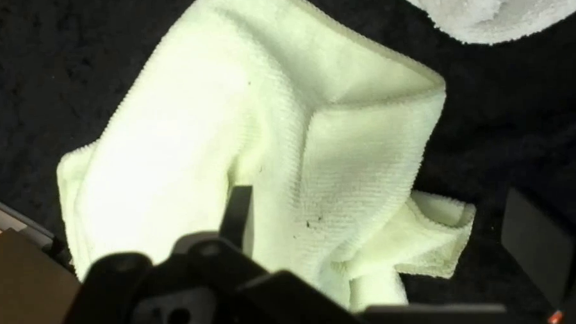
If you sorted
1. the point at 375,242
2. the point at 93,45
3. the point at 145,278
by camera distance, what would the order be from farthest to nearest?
the point at 93,45
the point at 375,242
the point at 145,278

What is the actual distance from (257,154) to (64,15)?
0.468 ft

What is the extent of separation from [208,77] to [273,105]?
3.7 cm

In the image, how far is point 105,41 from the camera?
0.269 meters

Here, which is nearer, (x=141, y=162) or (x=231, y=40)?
(x=231, y=40)

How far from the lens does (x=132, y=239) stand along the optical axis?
0.261 m

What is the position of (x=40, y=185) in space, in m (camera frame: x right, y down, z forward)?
(-0.165, 0.015, 0.316)

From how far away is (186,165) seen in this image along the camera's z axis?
244 mm

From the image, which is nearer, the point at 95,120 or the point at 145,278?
the point at 145,278

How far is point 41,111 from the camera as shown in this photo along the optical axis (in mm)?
296

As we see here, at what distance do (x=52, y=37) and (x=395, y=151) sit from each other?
209mm

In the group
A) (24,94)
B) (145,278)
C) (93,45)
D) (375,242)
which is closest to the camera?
(145,278)

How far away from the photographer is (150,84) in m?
0.238

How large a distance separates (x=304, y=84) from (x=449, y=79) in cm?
7.3

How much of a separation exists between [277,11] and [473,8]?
0.298 ft

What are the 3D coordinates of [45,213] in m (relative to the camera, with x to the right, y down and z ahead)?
(-0.165, 0.035, 0.323)

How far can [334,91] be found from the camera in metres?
0.235

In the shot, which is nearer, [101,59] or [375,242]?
[375,242]

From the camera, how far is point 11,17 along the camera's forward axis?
0.909 feet

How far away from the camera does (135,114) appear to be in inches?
9.56

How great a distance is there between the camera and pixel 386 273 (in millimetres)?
260

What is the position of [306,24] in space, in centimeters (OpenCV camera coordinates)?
(0.9, -6.9, 23.0)

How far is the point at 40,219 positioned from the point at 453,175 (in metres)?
0.271
